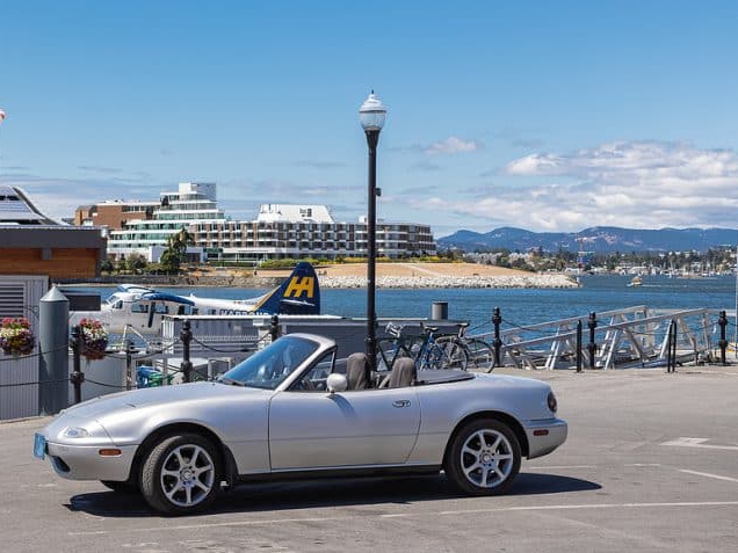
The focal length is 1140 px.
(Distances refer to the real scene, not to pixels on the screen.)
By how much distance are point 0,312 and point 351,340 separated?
830 centimetres

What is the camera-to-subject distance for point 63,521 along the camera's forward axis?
9146 mm

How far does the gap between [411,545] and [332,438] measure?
1624mm

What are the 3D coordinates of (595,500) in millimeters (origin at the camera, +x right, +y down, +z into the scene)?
(2047, 2021, 10310)

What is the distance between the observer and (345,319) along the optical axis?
3246 centimetres

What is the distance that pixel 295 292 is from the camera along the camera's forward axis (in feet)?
163

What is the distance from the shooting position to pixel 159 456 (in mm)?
9198

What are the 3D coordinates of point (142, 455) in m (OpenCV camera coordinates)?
(-1.86, 1.46, 9.30)

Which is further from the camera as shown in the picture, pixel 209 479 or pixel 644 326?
pixel 644 326

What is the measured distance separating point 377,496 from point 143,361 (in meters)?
16.6

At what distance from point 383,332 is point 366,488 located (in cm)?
1697

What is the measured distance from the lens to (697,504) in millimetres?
10154

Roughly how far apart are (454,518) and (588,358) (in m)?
19.2

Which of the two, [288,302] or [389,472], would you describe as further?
[288,302]

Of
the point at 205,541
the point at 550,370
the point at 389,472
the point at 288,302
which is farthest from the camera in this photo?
the point at 288,302

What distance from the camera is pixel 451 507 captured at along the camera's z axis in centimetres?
987

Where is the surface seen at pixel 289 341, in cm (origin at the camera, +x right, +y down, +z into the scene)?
(-73, 60, 1044)

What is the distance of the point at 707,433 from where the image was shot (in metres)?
15.4

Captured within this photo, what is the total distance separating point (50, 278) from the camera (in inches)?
934

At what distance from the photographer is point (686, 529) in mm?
9092

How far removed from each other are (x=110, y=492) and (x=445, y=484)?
3.17 metres

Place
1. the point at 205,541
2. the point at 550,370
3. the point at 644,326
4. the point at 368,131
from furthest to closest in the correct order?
1. the point at 644,326
2. the point at 550,370
3. the point at 368,131
4. the point at 205,541

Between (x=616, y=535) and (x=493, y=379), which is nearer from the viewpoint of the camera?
(x=616, y=535)
